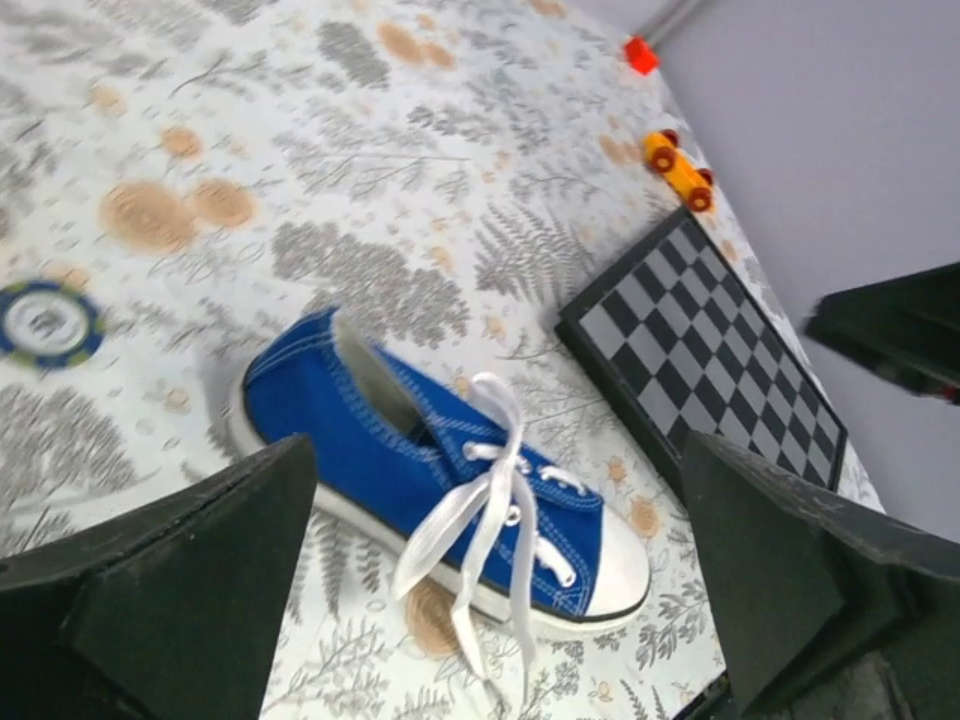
Query: Determine the axial distance between the fingertips and the blue sneaker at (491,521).
A. 2.4 centimeters B. 4.7 centimeters C. 9.5 centimeters D. 1.2 centimeters
Result: B
Query: Determine the axial distance between the fingertips and the blue poker chip.
A. 0.9 centimeters B. 4.5 centimeters C. 2.0 centimeters D. 9.8 centimeters
Result: D
Query: Operator question: is the blue poker chip to the gripper's left in this view?
A. No B. Yes
Result: B
Query: lateral delta fingertips to the blue sneaker
Result: 0.6 centimeters to the left
